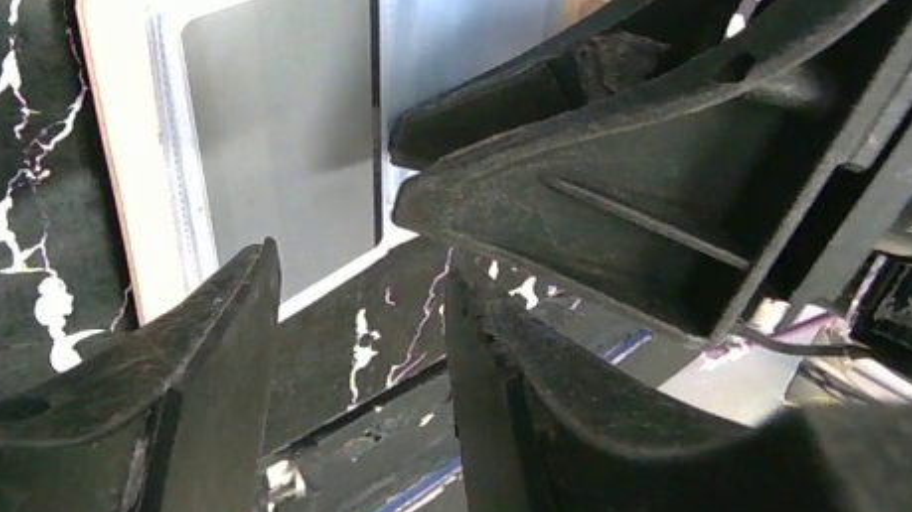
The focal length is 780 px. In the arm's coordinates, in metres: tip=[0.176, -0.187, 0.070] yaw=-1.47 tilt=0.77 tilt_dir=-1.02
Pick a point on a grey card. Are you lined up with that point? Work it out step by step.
Grey card: at (283, 145)
Going straight down, the gripper lands at: (231, 164)
Gap right in the picture ~ 0.014 m
Gap up in the picture ~ 0.000 m
Picture right, in the arm's axes = (cos(yaw), sin(yaw)) = (cos(-1.47), sin(-1.47)) = (0.101, -0.995)
Picture up, in the arm's axes = (-sin(yaw), cos(yaw)) = (0.995, 0.101)
Move = gap right * picture right + gap up * picture up = 0.014 * (0.101, -0.995) + 0.000 * (0.995, 0.101) = (0.001, -0.014) m
New position = tip + move = (0.176, -0.187) + (0.001, -0.014) = (0.177, -0.201) m
Length of the move = sqrt(0.001**2 + (-0.014)**2) = 0.014 m
Lined up (within 0.02 m)? 0.014 < 0.02, so yes
